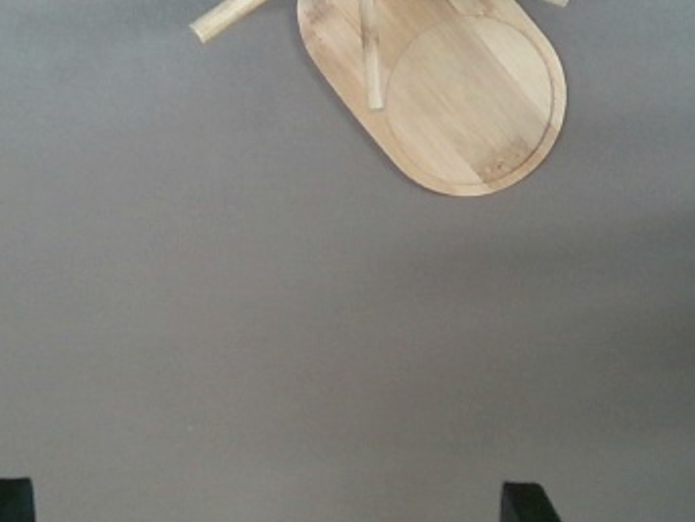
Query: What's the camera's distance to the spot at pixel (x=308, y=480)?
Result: Roughly 25.3 in
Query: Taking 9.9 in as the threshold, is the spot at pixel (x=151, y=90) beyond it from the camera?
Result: Yes
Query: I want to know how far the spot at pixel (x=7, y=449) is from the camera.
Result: Roughly 24.8 in
